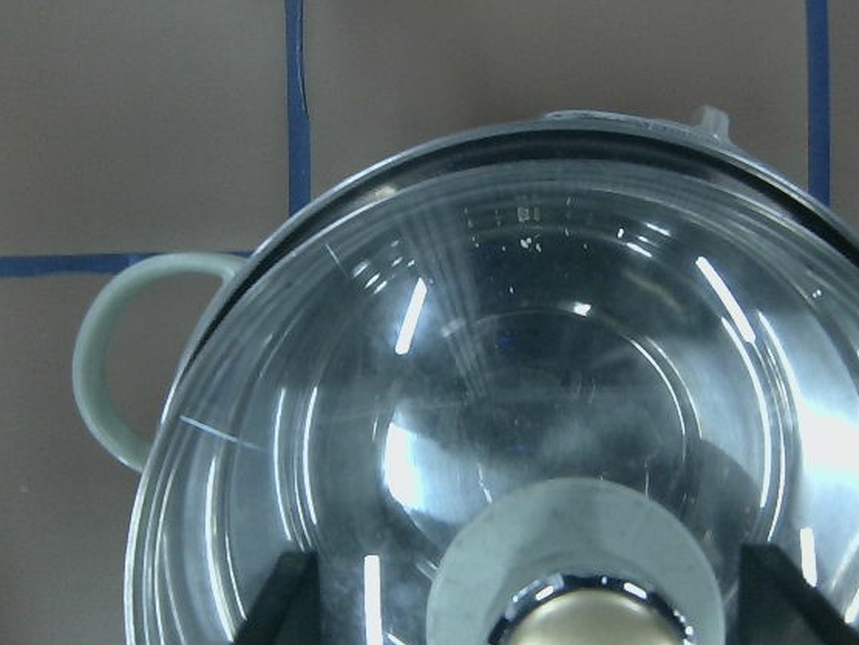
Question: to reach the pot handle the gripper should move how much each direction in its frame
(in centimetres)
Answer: left by 11.5 cm / up by 1.0 cm / forward by 5.6 cm

